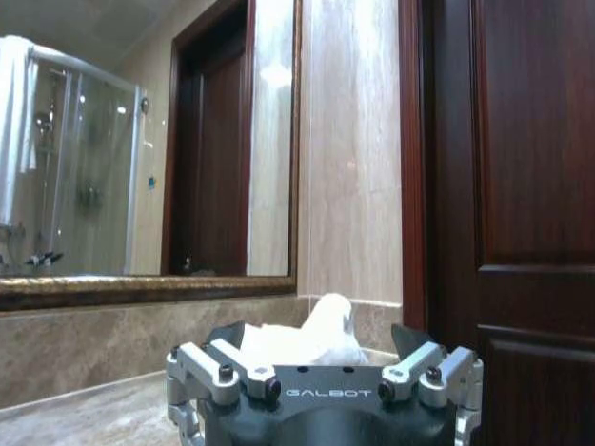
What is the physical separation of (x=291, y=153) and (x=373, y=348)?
57.7 cm

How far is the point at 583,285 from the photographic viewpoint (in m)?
0.764

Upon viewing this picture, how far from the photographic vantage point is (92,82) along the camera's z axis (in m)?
2.135

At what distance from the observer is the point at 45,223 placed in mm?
1959

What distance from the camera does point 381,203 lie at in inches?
40.88

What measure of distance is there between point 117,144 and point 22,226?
700 millimetres

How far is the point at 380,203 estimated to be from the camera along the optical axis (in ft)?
3.415

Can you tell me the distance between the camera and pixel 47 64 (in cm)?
199.3

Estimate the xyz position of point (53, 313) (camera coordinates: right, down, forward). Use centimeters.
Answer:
(-45.4, 12.6, 58.0)

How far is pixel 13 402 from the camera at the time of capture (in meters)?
0.534

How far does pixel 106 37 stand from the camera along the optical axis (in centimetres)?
224.5

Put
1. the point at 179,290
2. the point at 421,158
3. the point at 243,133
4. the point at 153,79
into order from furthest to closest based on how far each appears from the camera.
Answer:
the point at 153,79, the point at 243,133, the point at 421,158, the point at 179,290

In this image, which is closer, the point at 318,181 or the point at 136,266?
the point at 318,181

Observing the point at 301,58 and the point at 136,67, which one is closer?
the point at 301,58

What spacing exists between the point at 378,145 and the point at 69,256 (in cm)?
206.0

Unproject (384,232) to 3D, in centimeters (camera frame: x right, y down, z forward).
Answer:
(28.5, 2.4, 102.2)

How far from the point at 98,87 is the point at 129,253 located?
0.886 meters

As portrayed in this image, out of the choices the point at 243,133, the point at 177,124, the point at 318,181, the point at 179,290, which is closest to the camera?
the point at 179,290

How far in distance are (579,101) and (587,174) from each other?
15.0 centimetres

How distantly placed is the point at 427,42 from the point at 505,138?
339mm

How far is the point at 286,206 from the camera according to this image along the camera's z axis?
130.0cm

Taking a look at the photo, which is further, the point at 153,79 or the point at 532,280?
the point at 153,79

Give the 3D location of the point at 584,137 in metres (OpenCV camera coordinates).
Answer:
(0.744, -0.167, 0.795)
